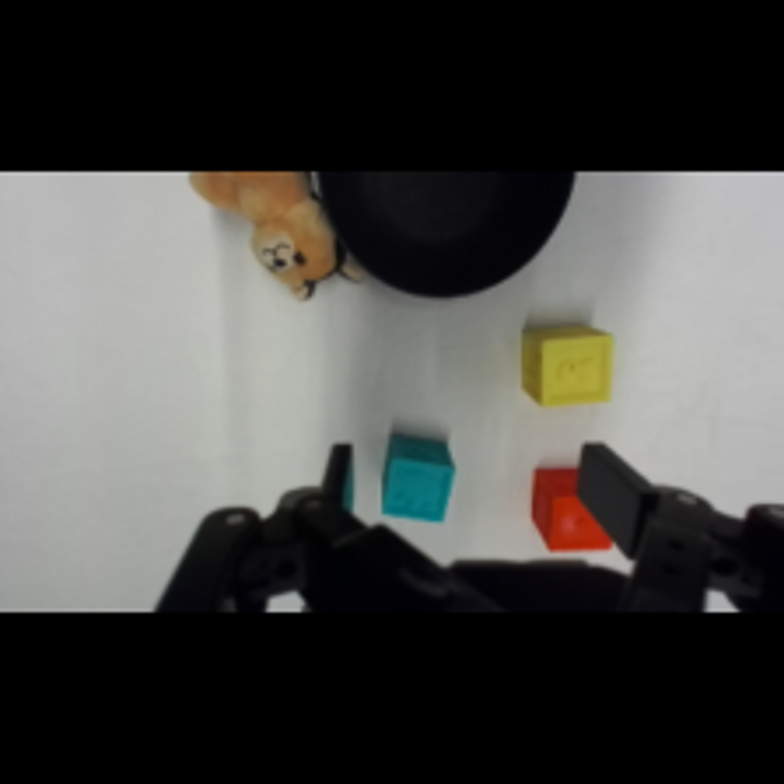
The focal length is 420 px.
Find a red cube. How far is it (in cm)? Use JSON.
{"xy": [568, 509], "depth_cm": 37.3}
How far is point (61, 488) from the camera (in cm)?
43.0
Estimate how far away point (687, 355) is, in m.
0.386
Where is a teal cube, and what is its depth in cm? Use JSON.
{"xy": [418, 474], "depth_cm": 36.9}
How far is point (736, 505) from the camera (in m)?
0.430
